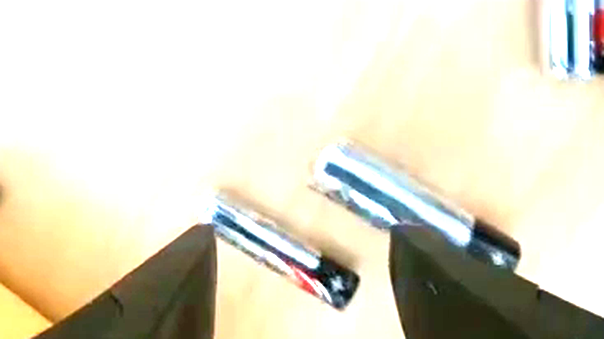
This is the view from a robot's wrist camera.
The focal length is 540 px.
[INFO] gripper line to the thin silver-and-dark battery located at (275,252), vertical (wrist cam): down 1.1 centimetres
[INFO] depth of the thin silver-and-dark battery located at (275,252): 13.1 centimetres
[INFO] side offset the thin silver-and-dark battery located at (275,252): left 0.5 centimetres
